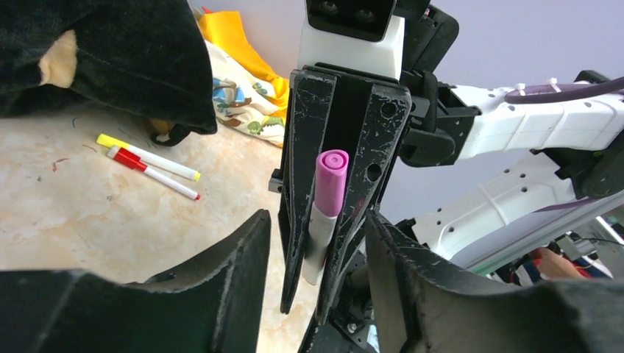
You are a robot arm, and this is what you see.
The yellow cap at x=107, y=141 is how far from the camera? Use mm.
Roughly 347 millimetres.
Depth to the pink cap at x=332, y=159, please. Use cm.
12.0 centimetres.
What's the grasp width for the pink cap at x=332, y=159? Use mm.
About 11 millimetres.
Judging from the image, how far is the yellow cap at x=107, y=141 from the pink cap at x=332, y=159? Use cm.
roughly 33.0 centimetres
